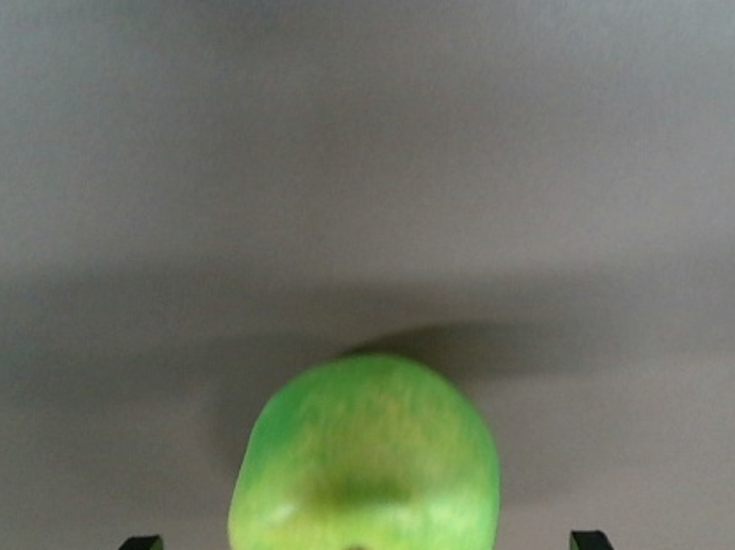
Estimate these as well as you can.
If you stretched a string from the apple @ (365, 497) straight to the point at (211, 490), how long would it be? Roughly is fine. approximately 0.11 m
How far is it from the point at (601, 439) over to the point at (255, 324)? Roughly is fine. approximately 0.13 m
Going by depth from the camera, is the point at (601, 439) the nearer one relative to the point at (87, 76)? no
Report the depth value at the apple @ (365, 497). Roughly is fine. approximately 0.18 m
From the camera's point of view, is the point at (287, 23) or the point at (147, 435) farther away? the point at (147, 435)
